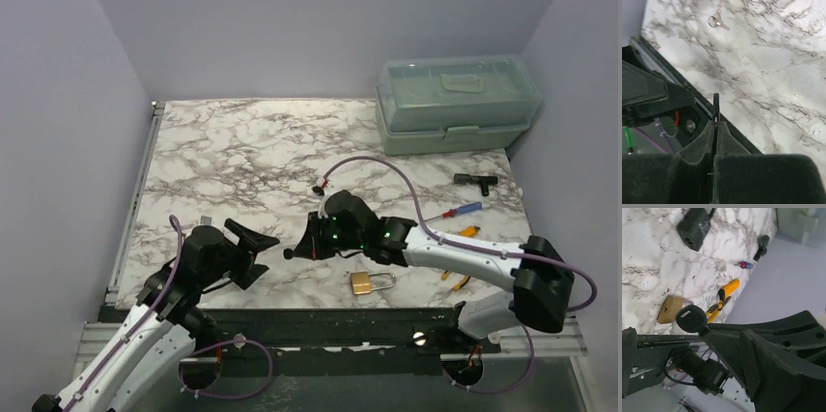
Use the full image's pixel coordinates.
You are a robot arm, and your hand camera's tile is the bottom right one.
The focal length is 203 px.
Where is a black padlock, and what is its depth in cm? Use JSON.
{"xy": [696, 223], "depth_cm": 29.4}
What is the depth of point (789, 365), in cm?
7.9
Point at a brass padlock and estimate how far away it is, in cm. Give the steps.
Location: (670, 309)
Endpoints: (668, 323), (681, 297)
Size in the image = sqrt((681 - 668)**2 + (323 - 297)**2) = 29 px
Physical size ~ 5.6 cm
Distance from the camera = focal length * physical size / size in the image = 203 * 5.6 / 29 = 39.2 cm
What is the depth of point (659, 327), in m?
0.411
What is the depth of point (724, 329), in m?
0.197
